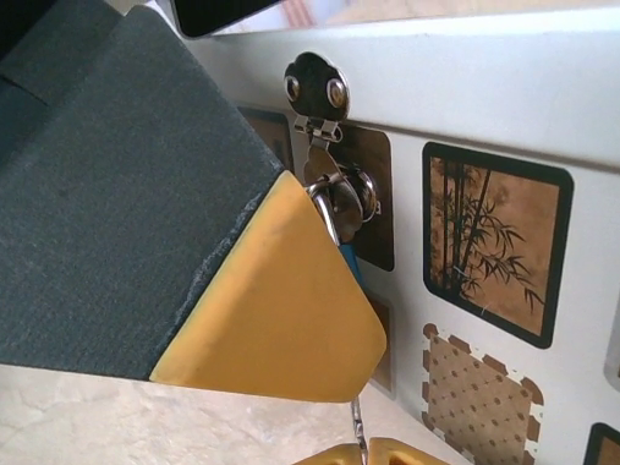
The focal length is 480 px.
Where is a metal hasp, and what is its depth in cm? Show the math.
Pixel: (340, 190)
Opposite edges: (303, 53), (354, 237)
Apparent span = √((354 − 303)² + (237 − 53)²) = 191 px
True span ≈ 3.6 cm
Depth = focal length × true span / apparent span = 480 × 3.6 / 191 = 9.0 cm
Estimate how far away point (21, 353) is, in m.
0.062
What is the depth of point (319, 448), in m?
0.214
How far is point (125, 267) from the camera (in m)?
0.066
